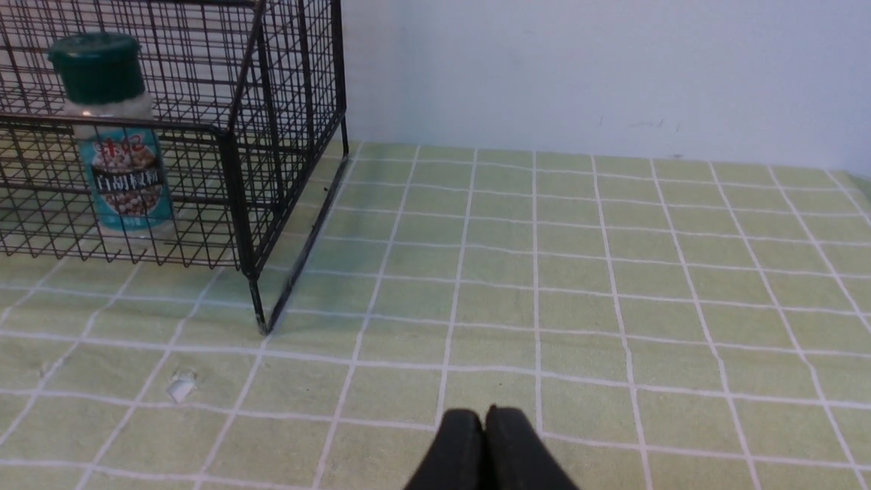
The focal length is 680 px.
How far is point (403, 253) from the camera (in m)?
0.45
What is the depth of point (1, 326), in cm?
37.4
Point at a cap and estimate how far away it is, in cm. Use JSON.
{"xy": [95, 57], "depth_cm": 30.5}
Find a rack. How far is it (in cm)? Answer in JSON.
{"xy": [218, 34], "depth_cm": 52.6}
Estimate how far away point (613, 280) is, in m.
0.43
